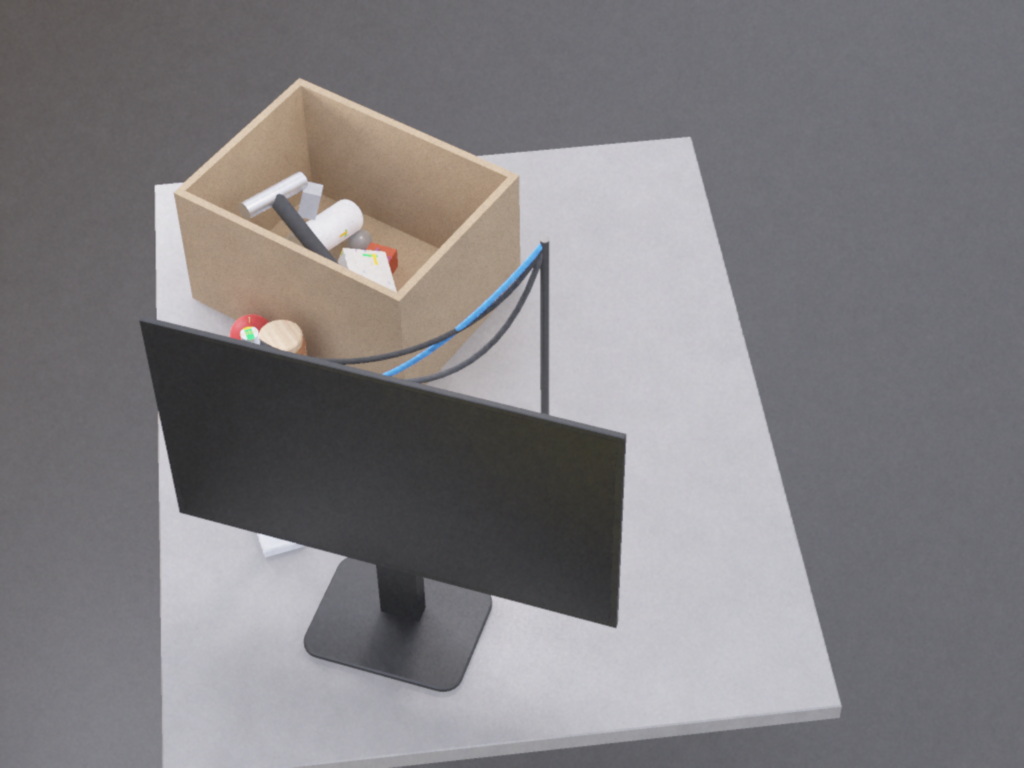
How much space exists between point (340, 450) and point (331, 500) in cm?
10.7

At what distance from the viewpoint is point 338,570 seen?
9.373 ft

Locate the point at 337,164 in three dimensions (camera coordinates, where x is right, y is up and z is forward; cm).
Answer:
(-27.1, 34.1, 328.1)

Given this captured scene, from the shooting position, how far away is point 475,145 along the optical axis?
4.62 metres

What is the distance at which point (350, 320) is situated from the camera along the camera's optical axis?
3.00 meters

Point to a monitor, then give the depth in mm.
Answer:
(393, 496), 2593 mm

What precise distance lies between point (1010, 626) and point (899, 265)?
90.9cm

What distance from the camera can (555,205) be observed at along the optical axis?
131.45 inches

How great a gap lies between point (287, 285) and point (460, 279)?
24.9 centimetres

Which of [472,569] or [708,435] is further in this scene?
[708,435]

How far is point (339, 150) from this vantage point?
325.5 centimetres

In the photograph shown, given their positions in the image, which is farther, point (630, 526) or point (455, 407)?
point (630, 526)

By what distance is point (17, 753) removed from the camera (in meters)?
3.61

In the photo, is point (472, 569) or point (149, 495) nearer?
point (472, 569)

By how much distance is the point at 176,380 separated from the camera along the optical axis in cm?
256.3

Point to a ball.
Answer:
[359, 240]

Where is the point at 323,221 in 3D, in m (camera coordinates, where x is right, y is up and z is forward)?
(-0.282, 0.243, 3.166)

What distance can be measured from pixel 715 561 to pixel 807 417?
4.157 ft

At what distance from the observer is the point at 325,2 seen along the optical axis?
4958 mm
